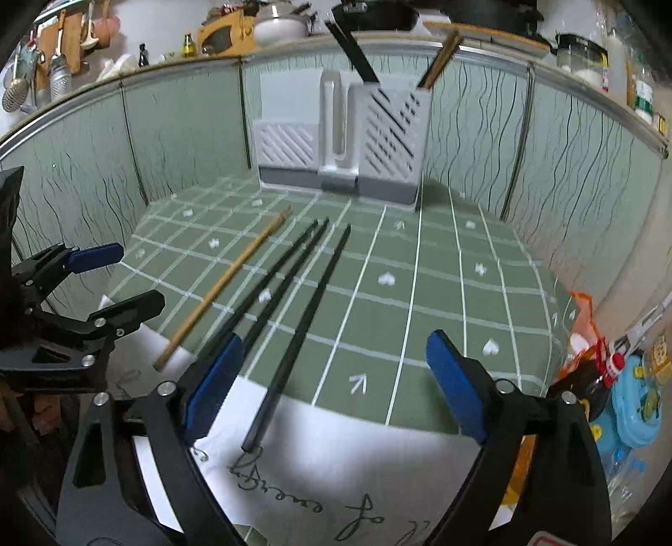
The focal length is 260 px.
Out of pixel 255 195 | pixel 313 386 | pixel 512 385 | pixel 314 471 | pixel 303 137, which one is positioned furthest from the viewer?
pixel 255 195

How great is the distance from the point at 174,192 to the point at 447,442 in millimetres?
903

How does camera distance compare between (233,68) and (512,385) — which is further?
(233,68)

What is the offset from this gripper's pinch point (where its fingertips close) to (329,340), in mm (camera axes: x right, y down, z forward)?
(-4, 16, 54)

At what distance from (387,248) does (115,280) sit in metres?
0.319

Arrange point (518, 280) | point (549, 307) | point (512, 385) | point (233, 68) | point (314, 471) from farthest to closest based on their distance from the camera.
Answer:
1. point (233, 68)
2. point (518, 280)
3. point (549, 307)
4. point (314, 471)
5. point (512, 385)

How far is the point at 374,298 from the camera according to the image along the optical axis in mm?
213

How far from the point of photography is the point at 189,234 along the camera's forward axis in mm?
291

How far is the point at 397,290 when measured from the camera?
22.1 cm

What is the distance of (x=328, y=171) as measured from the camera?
0.331 m

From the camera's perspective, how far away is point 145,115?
495 mm

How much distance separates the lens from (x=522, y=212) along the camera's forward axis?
496mm

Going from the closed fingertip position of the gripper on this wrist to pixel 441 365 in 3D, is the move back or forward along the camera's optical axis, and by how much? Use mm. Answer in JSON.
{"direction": "back", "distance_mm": 30}

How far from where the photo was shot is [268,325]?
0.629 ft

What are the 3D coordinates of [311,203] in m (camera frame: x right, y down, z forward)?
(-0.029, -0.087, 0.339)

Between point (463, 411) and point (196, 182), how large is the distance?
93.5 centimetres

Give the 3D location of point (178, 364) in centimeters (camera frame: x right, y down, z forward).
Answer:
(-11.7, 7.3, 16.0)

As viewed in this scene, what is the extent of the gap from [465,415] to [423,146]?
0.934ft

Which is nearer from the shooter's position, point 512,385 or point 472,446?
point 512,385

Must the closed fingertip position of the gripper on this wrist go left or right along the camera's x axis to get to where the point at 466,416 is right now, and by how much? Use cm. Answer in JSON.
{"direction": "right", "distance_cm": 4.5}

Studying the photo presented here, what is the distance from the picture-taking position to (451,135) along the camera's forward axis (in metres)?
0.512

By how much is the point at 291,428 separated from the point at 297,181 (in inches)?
12.51

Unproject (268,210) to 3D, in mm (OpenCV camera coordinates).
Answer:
(-85, -76, 327)

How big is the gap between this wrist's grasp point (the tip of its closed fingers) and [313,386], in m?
0.051

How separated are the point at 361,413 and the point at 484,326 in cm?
12.5

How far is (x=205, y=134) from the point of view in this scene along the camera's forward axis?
713 mm
